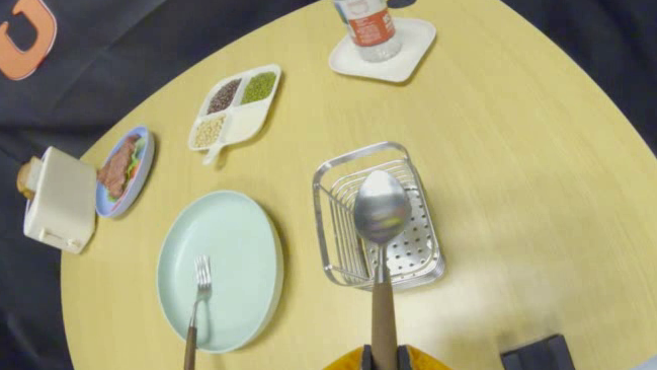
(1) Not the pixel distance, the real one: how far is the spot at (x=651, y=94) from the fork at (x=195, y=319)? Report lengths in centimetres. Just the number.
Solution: 106.6
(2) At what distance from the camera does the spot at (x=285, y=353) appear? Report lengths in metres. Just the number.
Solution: 0.290
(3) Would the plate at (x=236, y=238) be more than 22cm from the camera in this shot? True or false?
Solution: True.
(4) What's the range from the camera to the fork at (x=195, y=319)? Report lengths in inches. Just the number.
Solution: 13.1
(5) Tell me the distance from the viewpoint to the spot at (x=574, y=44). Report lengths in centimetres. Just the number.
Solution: 66.6
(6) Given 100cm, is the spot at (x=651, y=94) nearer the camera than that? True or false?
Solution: True.
